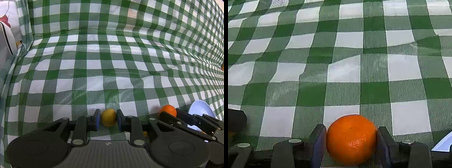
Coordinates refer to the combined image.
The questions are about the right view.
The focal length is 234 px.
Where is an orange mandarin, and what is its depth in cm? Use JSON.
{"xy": [351, 138], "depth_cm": 13.5}
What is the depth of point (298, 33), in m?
0.298
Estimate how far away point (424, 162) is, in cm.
7.8
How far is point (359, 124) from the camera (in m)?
0.141
